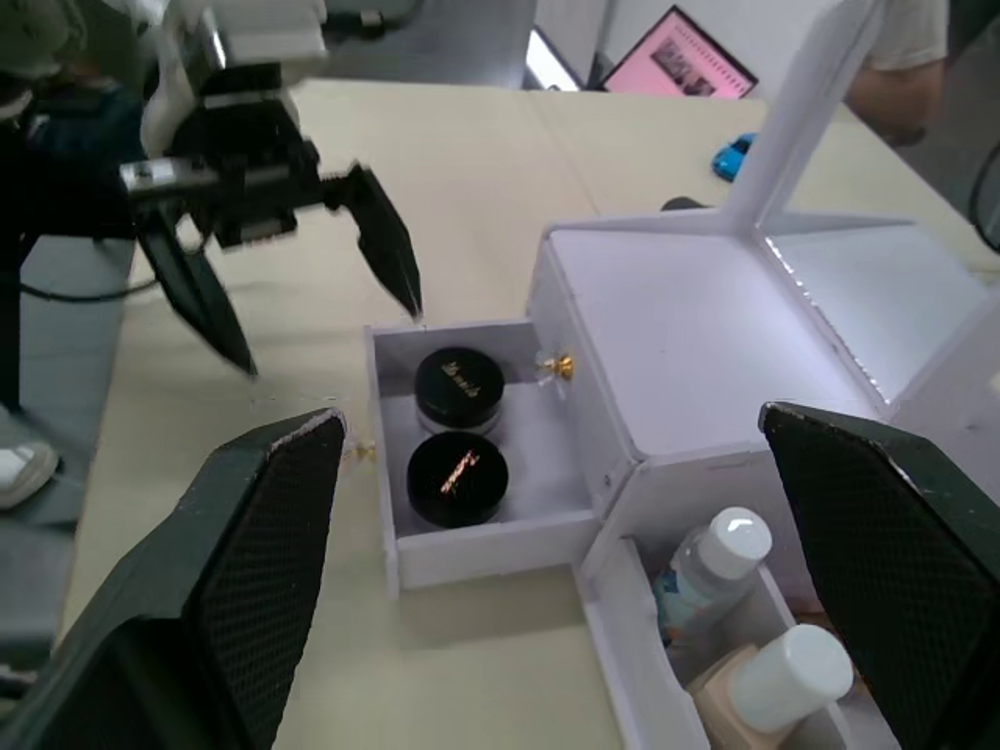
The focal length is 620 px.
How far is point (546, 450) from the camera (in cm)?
36.4
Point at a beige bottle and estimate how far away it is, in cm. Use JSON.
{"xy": [755, 694], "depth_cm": 21.9}
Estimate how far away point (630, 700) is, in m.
0.277
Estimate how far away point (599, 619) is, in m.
0.307
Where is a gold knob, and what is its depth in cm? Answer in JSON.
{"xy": [560, 366], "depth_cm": 31.0}
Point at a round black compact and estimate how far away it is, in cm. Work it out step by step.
Position in the image: (457, 472)
Endpoints: (407, 479), (508, 479)
Span in pixels = 508 - 407 = 101 px
Physical span: about 5.2 cm
Distance = focal length * physical span / span in pixels = 620 * 5.2 / 101 = 31.9 cm
